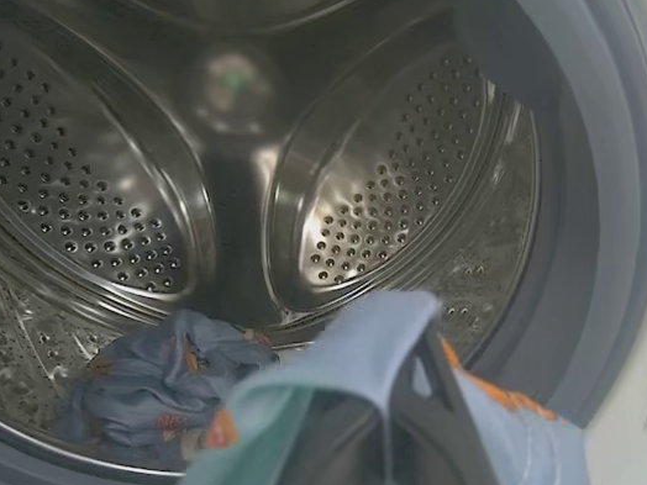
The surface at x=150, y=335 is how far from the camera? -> I'd say 48 centimetres.
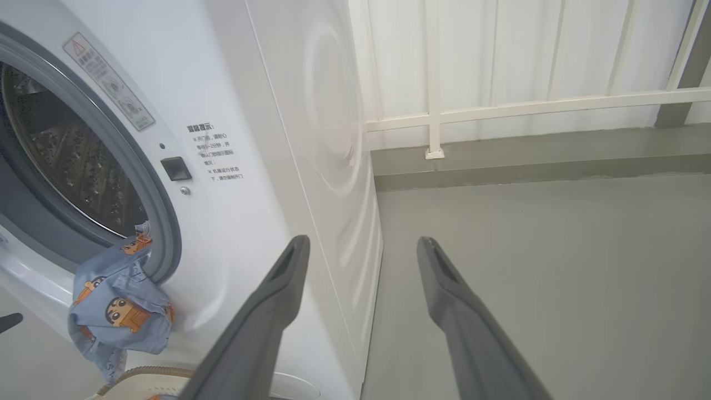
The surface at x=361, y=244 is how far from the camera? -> I'd say 51 centimetres.
